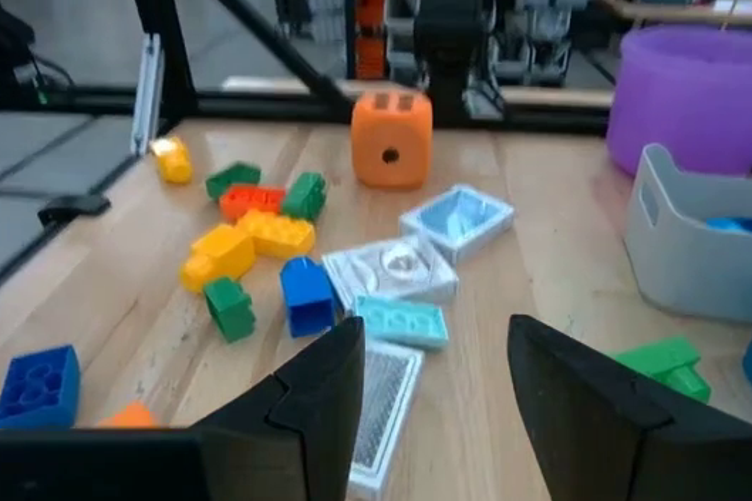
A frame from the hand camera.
Query: Suppose a gust pushed the green brick at (228, 301) leftward in the camera's view. Would that bring it nearer to the smaller blue brick at (39, 399) side to side? Format: JSON
Result: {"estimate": "yes"}
Query: Cutting away the image from the top down, is the smaller blue brick at (39, 399) gone before the green brick at (228, 301)? Format: JSON
Result: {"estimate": "no"}
Query: Suppose the green brick at (228, 301) got nudged directly toward the smaller blue brick at (39, 399). Would it move to the left or right in the image? Format: JSON
Result: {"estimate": "left"}
Query: In pixel coordinates with the origin at the top-left and y increasing downward, which has the larger y value: the green brick at (228, 301) or the smaller blue brick at (39, 399)? Format: JSON
Result: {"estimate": "the smaller blue brick"}
